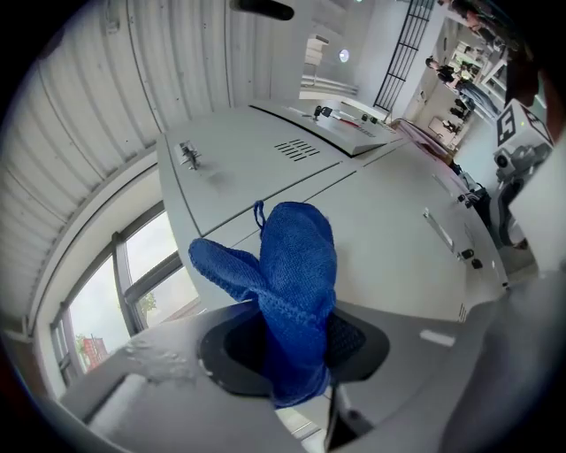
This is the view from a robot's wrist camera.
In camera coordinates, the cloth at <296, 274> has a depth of 3.2in.
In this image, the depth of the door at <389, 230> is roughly 6.3in.
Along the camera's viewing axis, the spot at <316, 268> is 3.3in out.
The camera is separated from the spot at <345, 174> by 8.1in.
